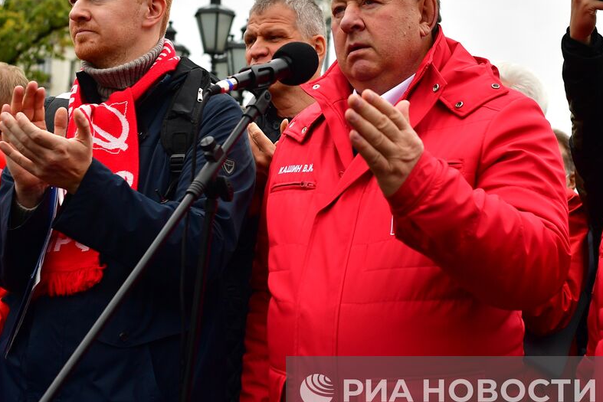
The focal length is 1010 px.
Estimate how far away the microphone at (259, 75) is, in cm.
309.0
